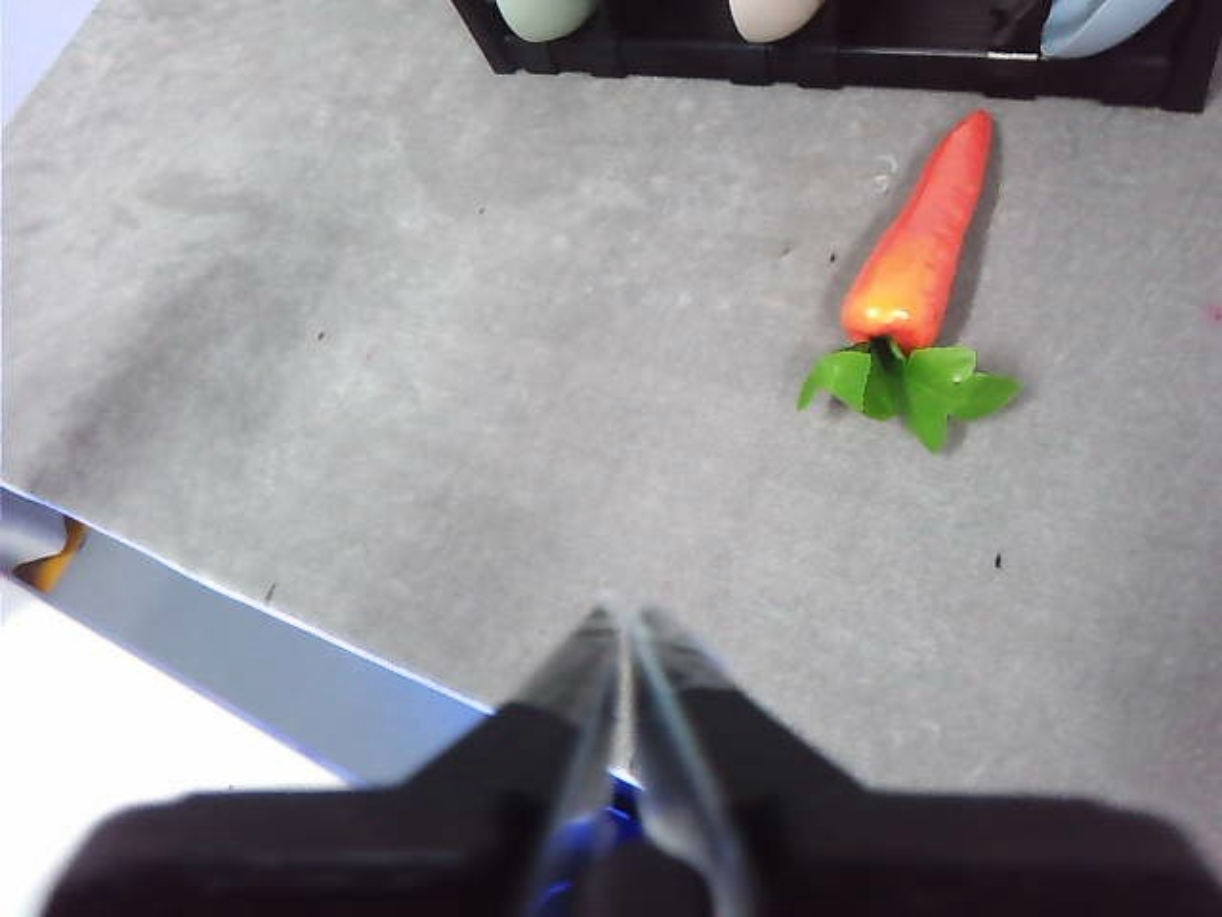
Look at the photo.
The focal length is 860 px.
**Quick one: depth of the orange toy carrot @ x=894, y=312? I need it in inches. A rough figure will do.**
Roughly 14 inches from the viewpoint.

